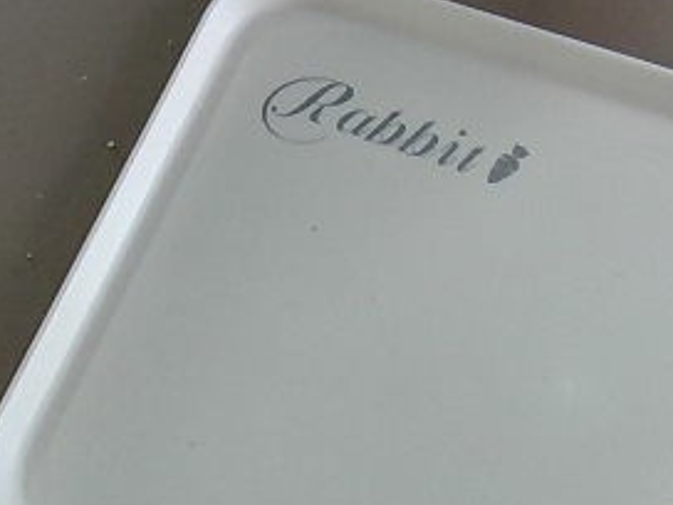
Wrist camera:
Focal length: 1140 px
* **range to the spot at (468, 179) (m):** 0.375
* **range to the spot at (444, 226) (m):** 0.368
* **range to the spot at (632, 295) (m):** 0.360
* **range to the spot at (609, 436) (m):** 0.341
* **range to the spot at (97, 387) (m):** 0.344
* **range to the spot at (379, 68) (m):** 0.391
